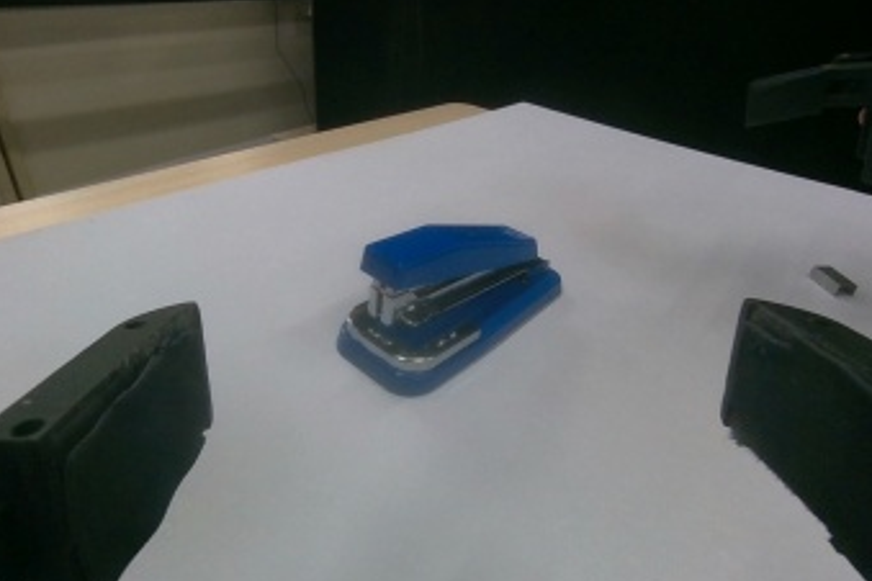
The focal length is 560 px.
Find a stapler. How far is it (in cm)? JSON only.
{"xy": [464, 281], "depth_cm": 27.9}
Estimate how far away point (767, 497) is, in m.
0.215
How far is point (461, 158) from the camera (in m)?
0.510
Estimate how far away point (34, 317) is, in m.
0.281
